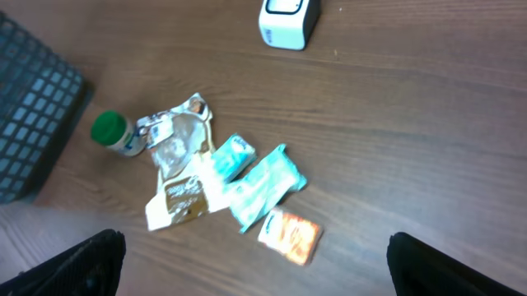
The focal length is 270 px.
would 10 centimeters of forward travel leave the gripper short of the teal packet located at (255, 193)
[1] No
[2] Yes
2
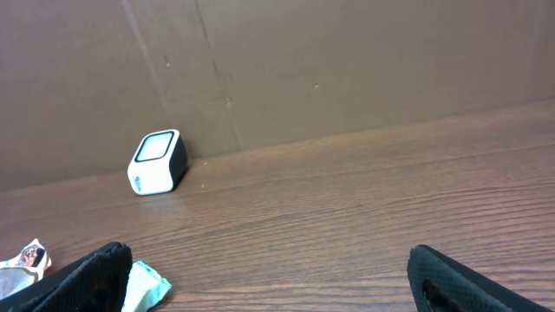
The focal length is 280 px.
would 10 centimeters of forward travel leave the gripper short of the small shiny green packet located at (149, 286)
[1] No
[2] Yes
2
